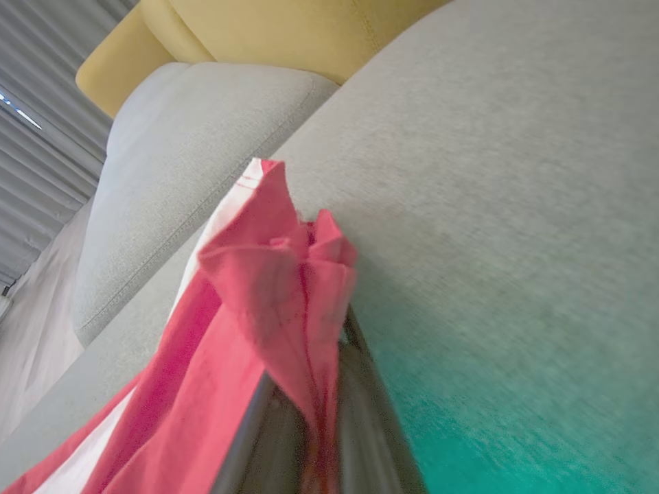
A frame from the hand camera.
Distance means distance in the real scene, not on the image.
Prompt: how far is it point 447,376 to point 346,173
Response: approximately 5.4 inches

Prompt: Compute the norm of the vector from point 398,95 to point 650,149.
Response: approximately 6.0 inches

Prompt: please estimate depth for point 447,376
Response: approximately 4.3 inches

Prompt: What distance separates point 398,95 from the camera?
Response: approximately 9.5 inches

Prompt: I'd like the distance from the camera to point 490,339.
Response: approximately 4.3 inches

